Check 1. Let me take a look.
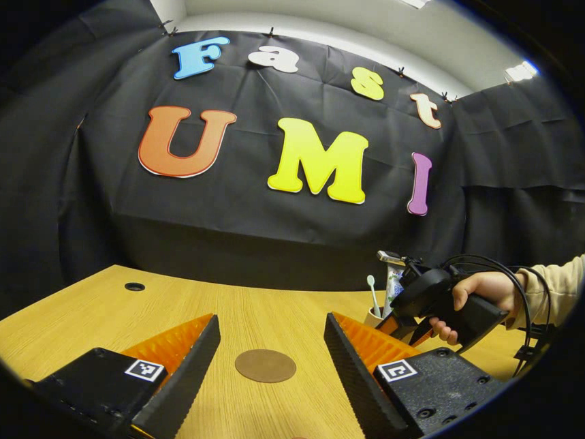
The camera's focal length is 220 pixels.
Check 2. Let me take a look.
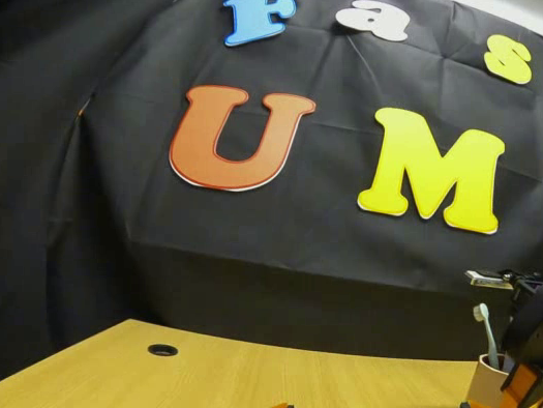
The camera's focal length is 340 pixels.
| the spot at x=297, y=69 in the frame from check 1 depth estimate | 70 centimeters |
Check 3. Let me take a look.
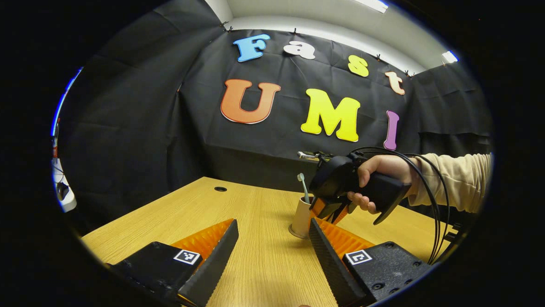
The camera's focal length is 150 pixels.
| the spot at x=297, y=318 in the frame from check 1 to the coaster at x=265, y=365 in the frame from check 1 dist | 20 centimeters |
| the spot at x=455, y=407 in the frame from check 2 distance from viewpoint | 32 centimeters |
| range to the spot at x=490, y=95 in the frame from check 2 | 73 centimeters |
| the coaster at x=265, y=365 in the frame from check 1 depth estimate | 24 centimeters |
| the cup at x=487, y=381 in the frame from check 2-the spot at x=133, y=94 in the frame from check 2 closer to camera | The cup at x=487, y=381 in the frame from check 2 |
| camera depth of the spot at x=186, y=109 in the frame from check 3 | 61 centimeters |
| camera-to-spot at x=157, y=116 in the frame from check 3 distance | 51 centimeters |
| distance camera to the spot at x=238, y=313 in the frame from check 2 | 60 centimeters |
